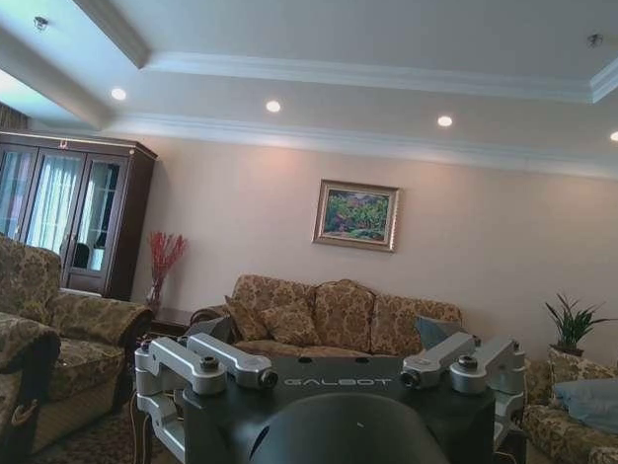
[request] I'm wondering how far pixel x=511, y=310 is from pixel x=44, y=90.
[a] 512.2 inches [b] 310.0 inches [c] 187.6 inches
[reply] c
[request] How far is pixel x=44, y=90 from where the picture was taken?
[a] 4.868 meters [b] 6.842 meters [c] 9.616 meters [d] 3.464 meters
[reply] d
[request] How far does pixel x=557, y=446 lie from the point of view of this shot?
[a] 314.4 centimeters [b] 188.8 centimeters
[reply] b
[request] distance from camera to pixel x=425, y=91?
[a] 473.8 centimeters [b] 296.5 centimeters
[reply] b
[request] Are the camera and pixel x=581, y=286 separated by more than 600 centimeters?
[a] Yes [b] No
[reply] b
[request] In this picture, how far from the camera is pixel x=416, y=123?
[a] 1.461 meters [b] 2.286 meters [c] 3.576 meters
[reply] c
